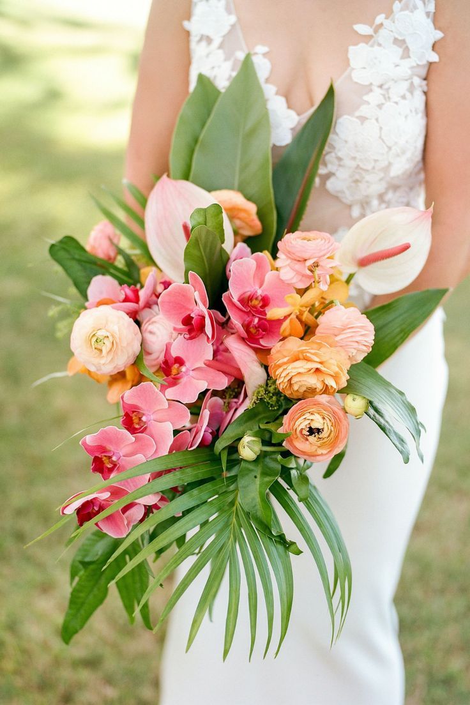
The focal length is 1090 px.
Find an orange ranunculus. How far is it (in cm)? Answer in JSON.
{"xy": [308, 366], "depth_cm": 94.1}
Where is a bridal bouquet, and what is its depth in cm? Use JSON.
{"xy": [232, 370], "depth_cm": 102.9}
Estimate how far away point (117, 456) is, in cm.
99.5
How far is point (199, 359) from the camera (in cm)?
100.3
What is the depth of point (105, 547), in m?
1.080
